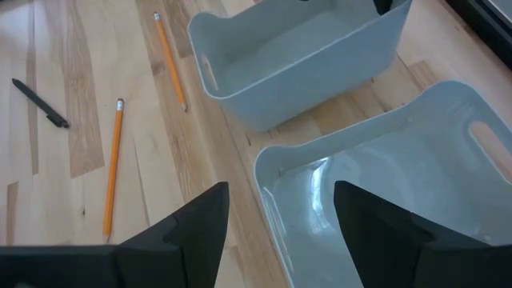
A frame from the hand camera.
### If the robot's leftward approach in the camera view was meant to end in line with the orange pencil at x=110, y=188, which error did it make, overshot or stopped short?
stopped short

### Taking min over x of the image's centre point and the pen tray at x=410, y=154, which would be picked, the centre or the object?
the centre

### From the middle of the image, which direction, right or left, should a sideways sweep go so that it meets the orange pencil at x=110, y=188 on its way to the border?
left

